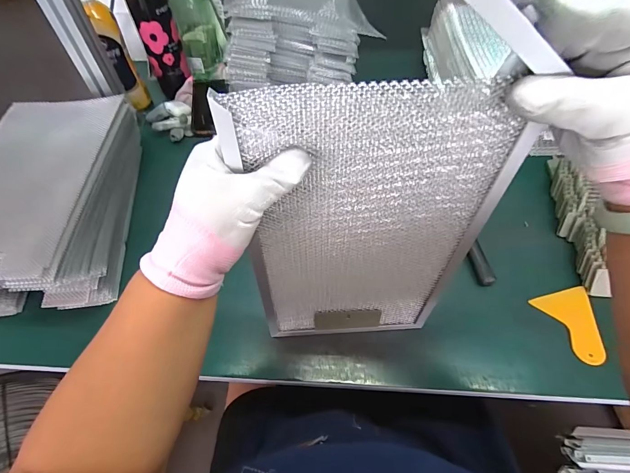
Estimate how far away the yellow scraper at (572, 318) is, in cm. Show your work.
Opposite edges: (541, 295), (602, 364)
True size ≈ 12.3 cm
Apparent size = √((602 − 541)² + (364 − 295)²) = 92 px
Focal length ≈ 340 px
Depth = focal length × true size ÷ apparent size = 340 × 12.3 ÷ 92 = 45.5 cm
